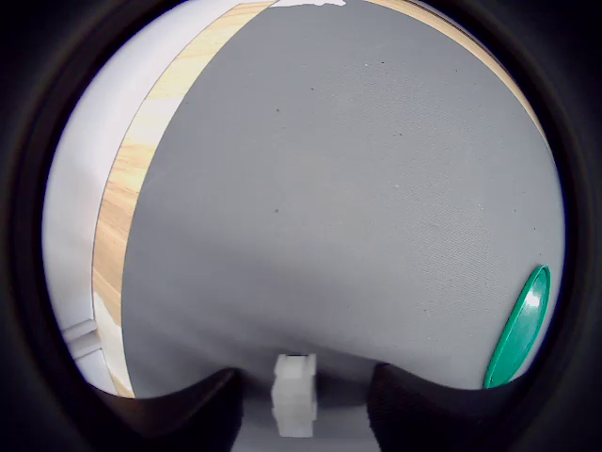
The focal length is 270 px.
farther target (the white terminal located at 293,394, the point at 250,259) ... the point at 250,259
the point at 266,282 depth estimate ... 7.9 centimeters
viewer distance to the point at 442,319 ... 7.5 centimeters
